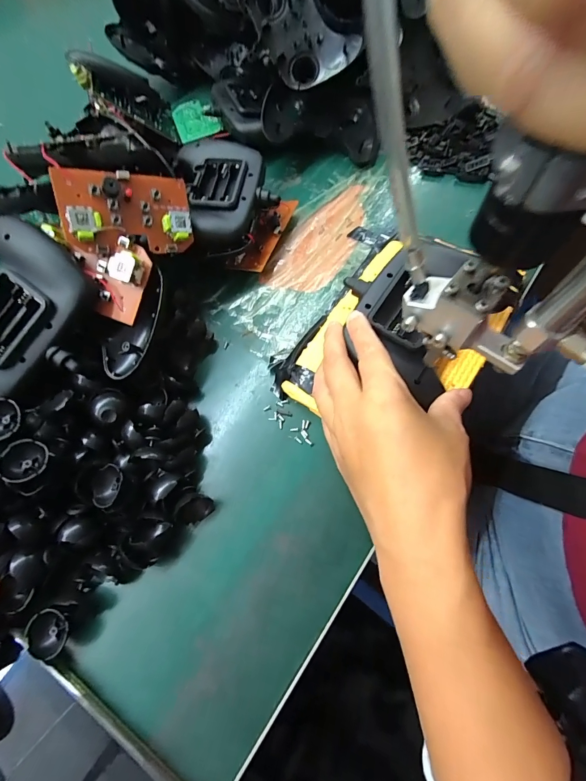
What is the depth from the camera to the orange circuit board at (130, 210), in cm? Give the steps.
Opposite edges: (57, 211), (190, 213)
Actual size parallel to the image plane ≈ 9.8 cm
Size in pixels = √((190 - 57)² + (213 - 211)²) = 133 px
Focal length ≈ 350 px
Distance from the camera = focal length · actual size / size in pixels = 350 · 9.8 / 133 = 25.8 cm
